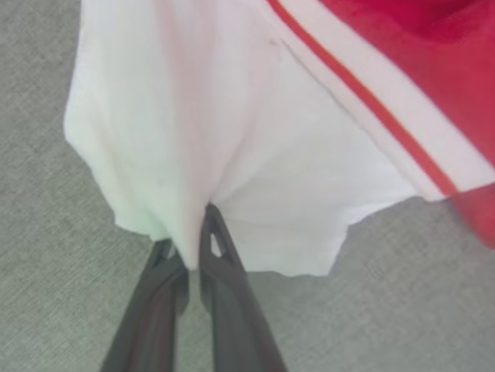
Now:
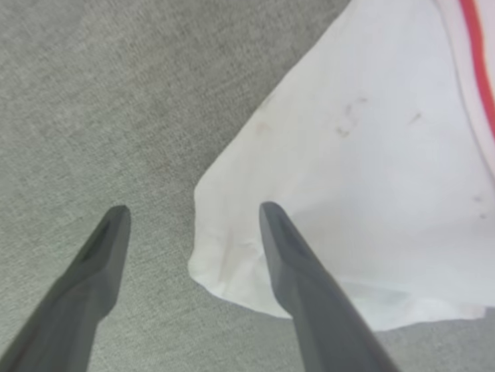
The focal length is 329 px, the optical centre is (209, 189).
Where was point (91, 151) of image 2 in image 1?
out of view
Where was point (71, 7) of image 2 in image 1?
out of view
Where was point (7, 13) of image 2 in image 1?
out of view
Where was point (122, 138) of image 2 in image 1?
out of view
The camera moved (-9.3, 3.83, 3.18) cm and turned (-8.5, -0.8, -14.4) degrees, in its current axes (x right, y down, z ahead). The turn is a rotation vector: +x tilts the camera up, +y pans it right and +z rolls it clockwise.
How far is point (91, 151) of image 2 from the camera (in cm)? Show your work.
Same point in image 1: out of view, so can't triangulate
Depth: about 12.4 cm
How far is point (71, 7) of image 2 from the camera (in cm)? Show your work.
Same point in image 1: out of view, so can't triangulate
Depth: about 11.2 cm
